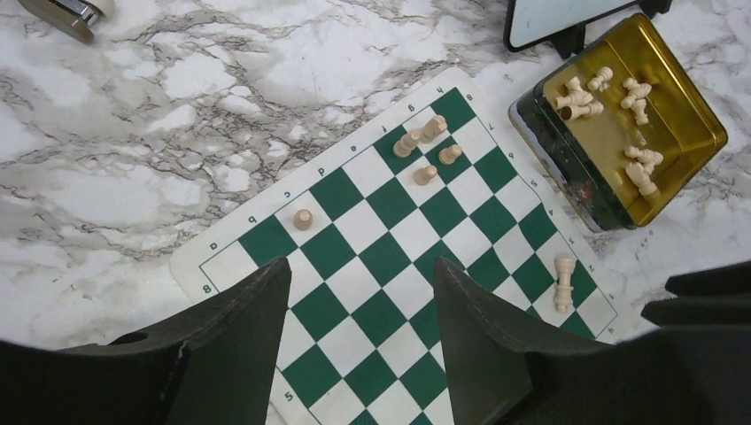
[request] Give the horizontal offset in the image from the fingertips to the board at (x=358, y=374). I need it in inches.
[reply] left: 0.4
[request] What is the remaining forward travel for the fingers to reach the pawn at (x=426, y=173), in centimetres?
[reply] 17.2
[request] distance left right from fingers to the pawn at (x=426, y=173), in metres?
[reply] right: 0.052
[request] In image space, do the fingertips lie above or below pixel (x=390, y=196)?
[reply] below
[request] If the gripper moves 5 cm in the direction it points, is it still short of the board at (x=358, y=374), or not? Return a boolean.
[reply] false
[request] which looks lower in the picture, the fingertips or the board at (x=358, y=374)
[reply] the board at (x=358, y=374)
